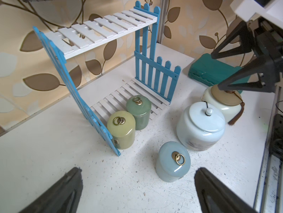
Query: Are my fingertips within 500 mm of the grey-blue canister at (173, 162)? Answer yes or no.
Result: yes
